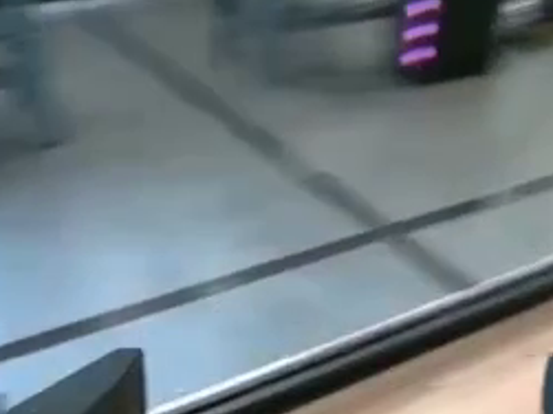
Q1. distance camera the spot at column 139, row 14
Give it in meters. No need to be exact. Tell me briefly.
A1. The spot at column 139, row 14 sits about 4.7 metres away.

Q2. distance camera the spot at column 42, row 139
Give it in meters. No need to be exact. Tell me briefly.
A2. The spot at column 42, row 139 sits about 3.2 metres away.

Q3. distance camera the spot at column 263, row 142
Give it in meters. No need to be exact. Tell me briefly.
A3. The spot at column 263, row 142 sits about 3.1 metres away.

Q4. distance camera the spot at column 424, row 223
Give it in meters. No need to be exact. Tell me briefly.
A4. The spot at column 424, row 223 sits about 2.4 metres away.

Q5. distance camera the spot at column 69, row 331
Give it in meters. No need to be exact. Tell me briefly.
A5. The spot at column 69, row 331 sits about 1.9 metres away.

